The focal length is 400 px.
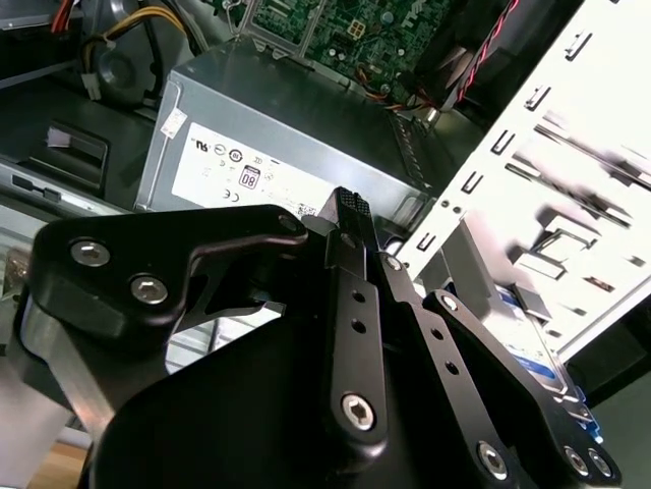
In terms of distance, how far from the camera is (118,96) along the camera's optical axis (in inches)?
13.08

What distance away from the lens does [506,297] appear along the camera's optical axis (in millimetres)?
409

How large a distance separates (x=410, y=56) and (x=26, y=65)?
10.41 inches

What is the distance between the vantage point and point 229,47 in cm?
25.4

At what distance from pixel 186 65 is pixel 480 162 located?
0.147 meters

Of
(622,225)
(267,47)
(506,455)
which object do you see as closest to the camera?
(506,455)

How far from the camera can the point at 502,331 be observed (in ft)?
0.913

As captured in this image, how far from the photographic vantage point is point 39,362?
0.251 ft

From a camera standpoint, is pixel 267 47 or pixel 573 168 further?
pixel 573 168

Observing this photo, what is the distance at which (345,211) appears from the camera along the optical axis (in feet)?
0.486

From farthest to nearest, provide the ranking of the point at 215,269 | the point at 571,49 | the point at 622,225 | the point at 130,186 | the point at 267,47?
the point at 622,225
the point at 267,47
the point at 130,186
the point at 571,49
the point at 215,269

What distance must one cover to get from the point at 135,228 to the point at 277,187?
0.427 ft

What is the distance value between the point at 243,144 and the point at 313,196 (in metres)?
0.044

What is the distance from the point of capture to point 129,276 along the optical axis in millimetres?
72

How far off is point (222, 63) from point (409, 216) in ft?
0.436

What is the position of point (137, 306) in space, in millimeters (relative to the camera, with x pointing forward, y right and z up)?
(67, -31, -11)

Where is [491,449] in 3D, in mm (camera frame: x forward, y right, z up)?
(67, 28, -35)

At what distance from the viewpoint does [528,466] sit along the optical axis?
0.274 ft

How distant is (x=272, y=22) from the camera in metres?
0.287

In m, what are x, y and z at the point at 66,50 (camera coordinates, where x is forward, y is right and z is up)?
(0.292, -0.189, 0.141)

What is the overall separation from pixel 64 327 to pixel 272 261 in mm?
52

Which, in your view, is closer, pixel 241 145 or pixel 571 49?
pixel 571 49

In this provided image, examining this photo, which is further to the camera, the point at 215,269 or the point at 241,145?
the point at 241,145
